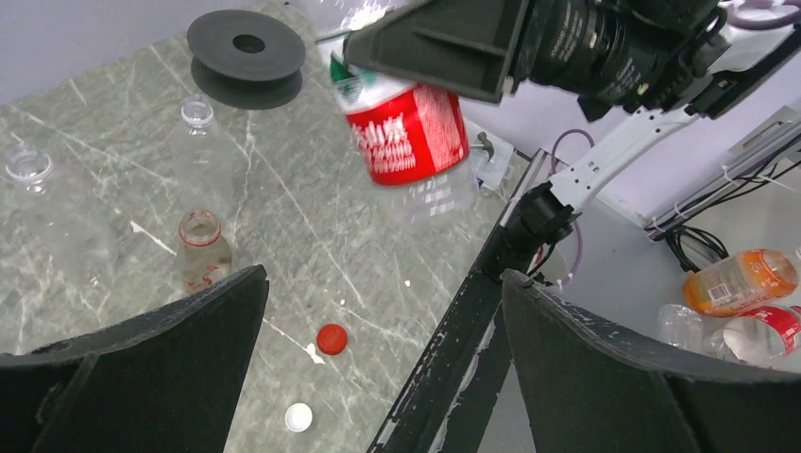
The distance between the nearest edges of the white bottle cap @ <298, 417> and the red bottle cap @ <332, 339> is 0.07 m.
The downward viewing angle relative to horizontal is 52°.
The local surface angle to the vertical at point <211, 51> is 89°.
